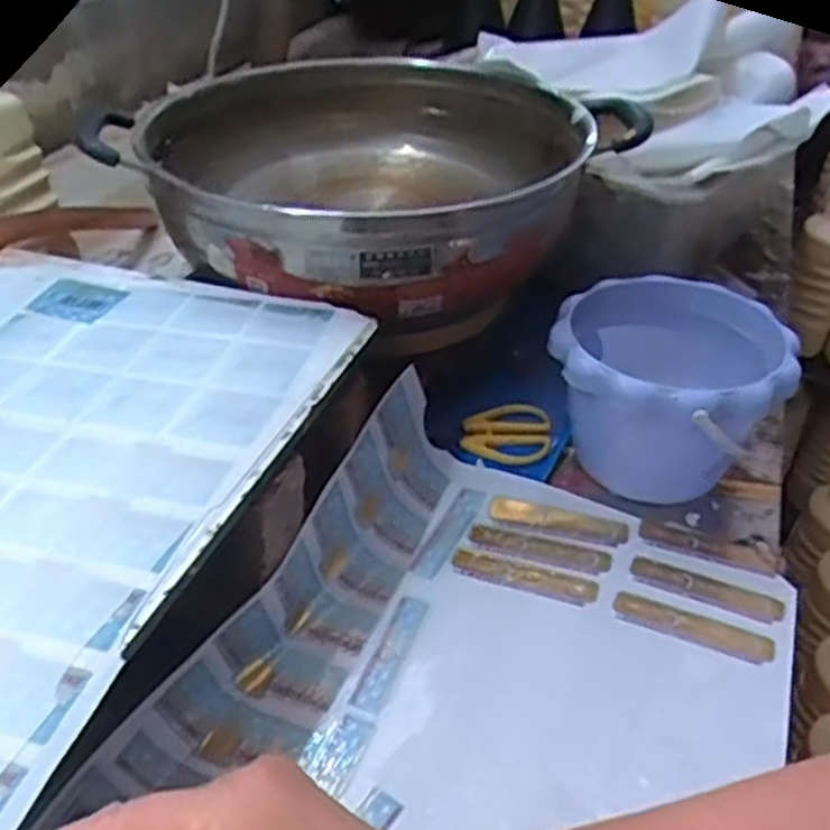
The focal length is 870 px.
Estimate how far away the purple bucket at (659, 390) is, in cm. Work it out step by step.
Edges: (548, 351), (799, 351)
Physical span ≈ 17.5 cm
Span in pixels = 799 - 548 = 251 px
Distance = focal length · physical span / span in pixels = 870 · 17.5 / 251 = 60.7 cm
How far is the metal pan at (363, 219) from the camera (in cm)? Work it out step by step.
Edges: (85, 112), (644, 139)
Physical span ≈ 41.4 cm
Span in pixels = √((644 - 85)² + (139 - 112)²) = 560 px
Distance = focal length · physical span / span in pixels = 870 · 41.4 / 560 = 64.3 cm
